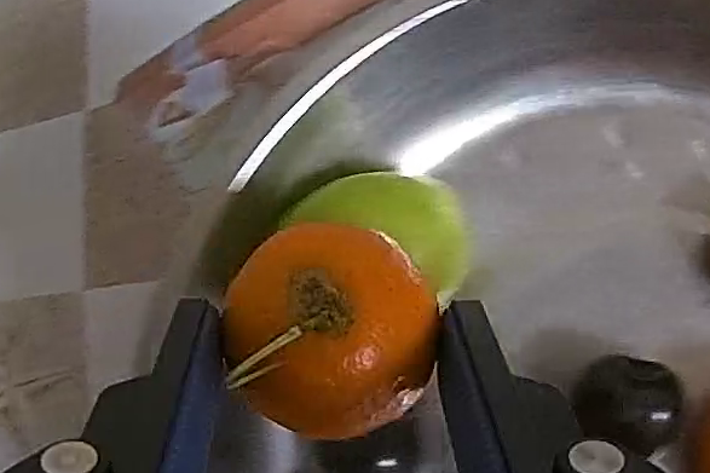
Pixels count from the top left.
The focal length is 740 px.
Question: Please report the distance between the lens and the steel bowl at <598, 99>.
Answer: 18.9 centimeters

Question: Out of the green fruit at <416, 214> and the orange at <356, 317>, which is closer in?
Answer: the orange

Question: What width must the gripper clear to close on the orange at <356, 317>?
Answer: 3.3 centimeters

